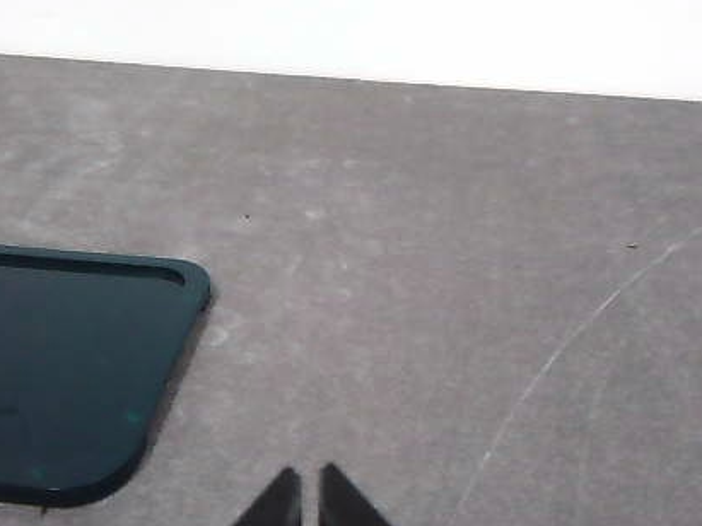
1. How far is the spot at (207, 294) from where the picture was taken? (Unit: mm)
374 millimetres
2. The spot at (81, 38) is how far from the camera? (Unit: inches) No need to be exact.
27 inches
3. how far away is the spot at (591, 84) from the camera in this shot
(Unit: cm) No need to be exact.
69 centimetres
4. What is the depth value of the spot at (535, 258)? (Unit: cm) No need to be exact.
44 centimetres
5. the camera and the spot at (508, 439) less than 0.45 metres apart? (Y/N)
Y
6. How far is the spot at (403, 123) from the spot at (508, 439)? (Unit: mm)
359 millimetres
